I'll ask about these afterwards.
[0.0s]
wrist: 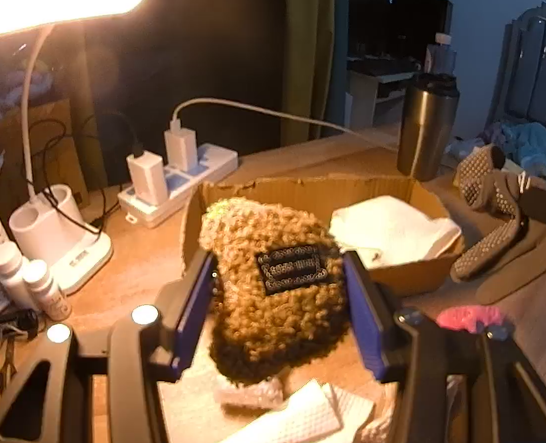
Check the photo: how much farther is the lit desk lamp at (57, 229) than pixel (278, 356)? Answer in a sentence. That's about 0.187 m.
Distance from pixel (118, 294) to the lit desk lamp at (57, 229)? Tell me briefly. Somewhere around 0.101 m.
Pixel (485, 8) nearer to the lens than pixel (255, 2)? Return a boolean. false
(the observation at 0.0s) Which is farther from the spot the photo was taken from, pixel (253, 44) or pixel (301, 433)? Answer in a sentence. Pixel (253, 44) lies farther out.
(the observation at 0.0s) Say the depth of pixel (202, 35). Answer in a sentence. I'd say 0.667 m.
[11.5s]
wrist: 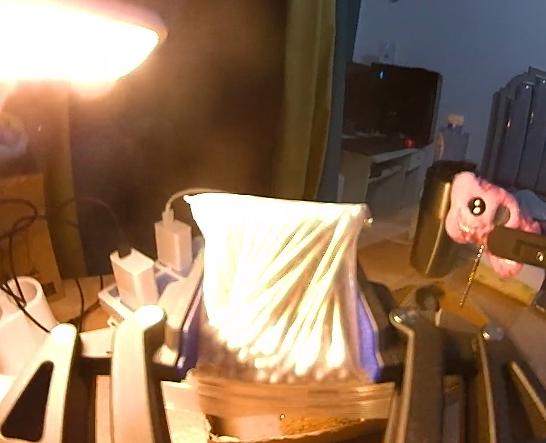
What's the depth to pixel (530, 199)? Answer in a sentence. I'd estimate 1.267 m.
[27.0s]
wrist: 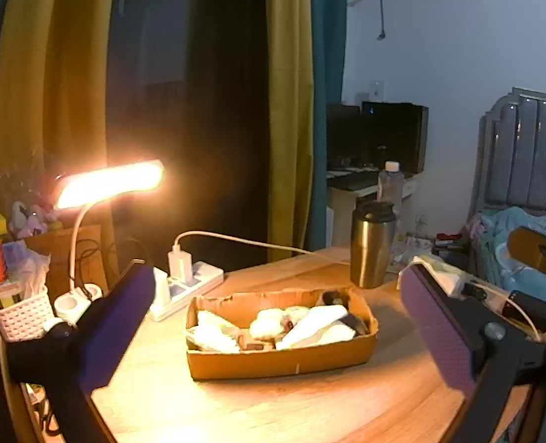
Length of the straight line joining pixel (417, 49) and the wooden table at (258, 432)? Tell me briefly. About 2.317 m.
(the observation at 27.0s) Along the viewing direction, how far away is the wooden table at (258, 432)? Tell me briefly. 0.299 m from the camera.
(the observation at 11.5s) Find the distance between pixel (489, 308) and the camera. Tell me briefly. Around 0.338 m.
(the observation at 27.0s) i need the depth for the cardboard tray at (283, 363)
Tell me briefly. 0.370 m from the camera.
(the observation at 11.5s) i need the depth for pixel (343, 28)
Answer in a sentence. It's about 0.872 m away.
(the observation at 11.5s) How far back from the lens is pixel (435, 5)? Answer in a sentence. I'd say 1.435 m.
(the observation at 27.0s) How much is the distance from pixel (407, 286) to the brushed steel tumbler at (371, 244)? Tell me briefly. Close to 0.476 m.
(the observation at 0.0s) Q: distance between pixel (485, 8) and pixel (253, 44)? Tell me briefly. Somewhere around 1.666 m.
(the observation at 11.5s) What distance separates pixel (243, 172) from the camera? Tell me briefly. About 0.883 m.
